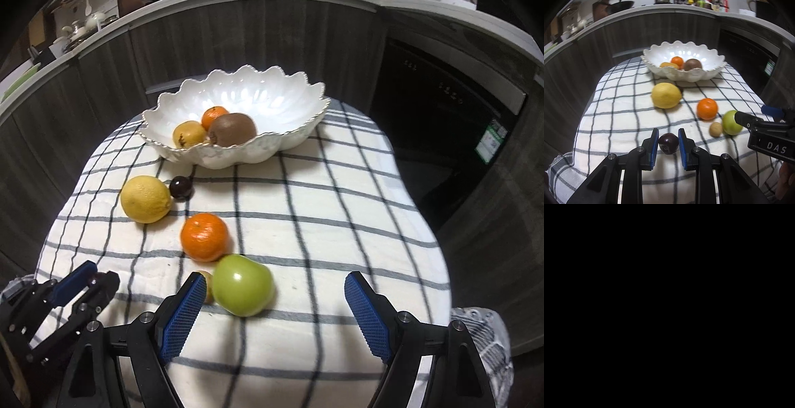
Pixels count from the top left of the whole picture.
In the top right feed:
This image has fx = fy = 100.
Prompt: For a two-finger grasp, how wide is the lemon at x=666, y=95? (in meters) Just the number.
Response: 0.06

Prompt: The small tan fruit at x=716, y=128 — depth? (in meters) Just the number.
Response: 0.15

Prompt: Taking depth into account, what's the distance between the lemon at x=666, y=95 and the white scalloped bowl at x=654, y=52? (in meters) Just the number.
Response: 0.26

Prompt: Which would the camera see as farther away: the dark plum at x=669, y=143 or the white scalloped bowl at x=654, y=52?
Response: white scalloped bowl

